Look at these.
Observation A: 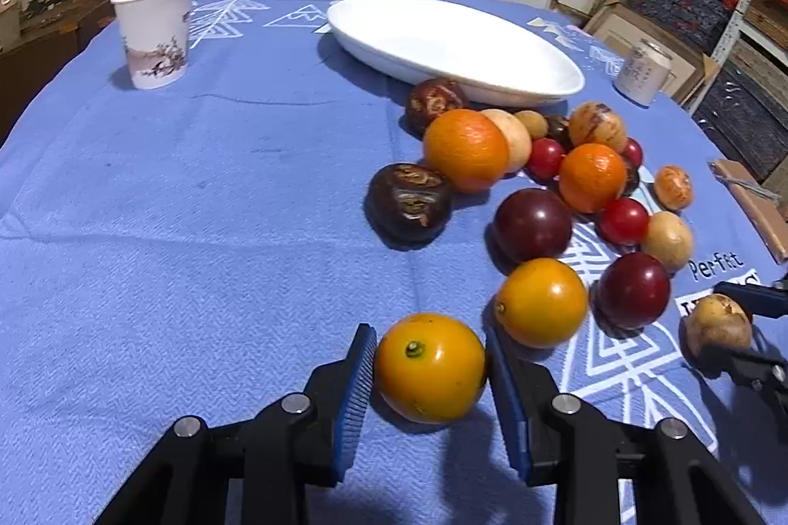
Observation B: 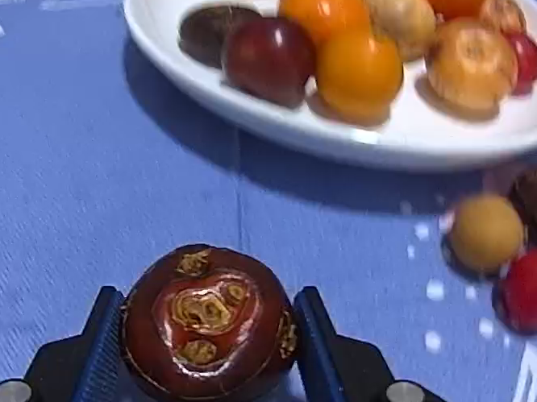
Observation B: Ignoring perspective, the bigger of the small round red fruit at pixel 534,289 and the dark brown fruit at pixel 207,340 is the dark brown fruit.
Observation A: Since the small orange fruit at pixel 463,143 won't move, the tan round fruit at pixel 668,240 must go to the left in the image to meet it.
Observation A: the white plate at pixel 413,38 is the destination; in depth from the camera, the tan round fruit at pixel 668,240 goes farther
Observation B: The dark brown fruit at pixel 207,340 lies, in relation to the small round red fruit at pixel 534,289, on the left side of it in the image.
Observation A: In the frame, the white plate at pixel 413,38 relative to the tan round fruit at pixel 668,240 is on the left.
